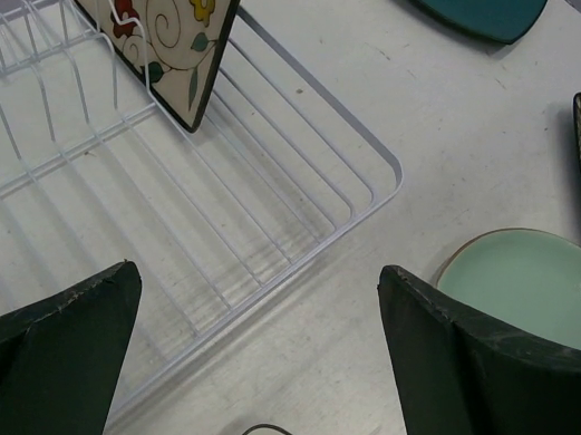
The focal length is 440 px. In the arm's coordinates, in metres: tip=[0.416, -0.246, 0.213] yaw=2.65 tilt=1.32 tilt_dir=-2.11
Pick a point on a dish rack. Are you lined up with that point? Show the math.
Dish rack: pixel (61, 175)
Spot straight below the gripper: (224, 357)
Error right in the image ≈ -0.143 m
Error up in the image ≈ 0.141 m
Image right, in the arm's axes = (cos(yaw), sin(yaw)) = (cos(2.65), sin(2.65)) = (-0.882, 0.472)
Image up, in the arm's axes = (-sin(yaw), cos(yaw)) = (-0.472, -0.882)
Move = error right × image right + error up × image up = -0.143 × (-0.882, 0.472) + 0.141 × (-0.472, -0.882) = (0.060, -0.192) m
New position = tip + move = (0.416, -0.246) + (0.060, -0.192) = (0.476, -0.438) m
Length of the move = √(0.060² + (-0.192)²) = 0.201 m
Lined up (within 0.02 m)? 0.201 ≥ 0.02, so no
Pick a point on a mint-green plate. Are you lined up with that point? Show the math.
Mint-green plate: pixel (528, 277)
Spot straight below the gripper: (224, 357)
Error right in the image ≈ 0.263 m
Error up in the image ≈ 0.073 m
Image right, in the arm's axes = (cos(yaw), sin(yaw)) = (cos(2.65), sin(2.65)) = (-0.882, 0.472)
Image up, in the arm's axes = (-sin(yaw), cos(yaw)) = (-0.472, -0.882)
Move = error right × image right + error up × image up = 0.263 × (-0.882, 0.472) + 0.073 × (-0.472, -0.882) = (-0.266, 0.060) m
New position = tip + move = (0.416, -0.246) + (-0.266, 0.060) = (0.150, -0.186) m
Length of the move = √((-0.266)² + 0.060²) = 0.273 m
Lined up (within 0.02 m)? 0.273 ≥ 0.02, so no
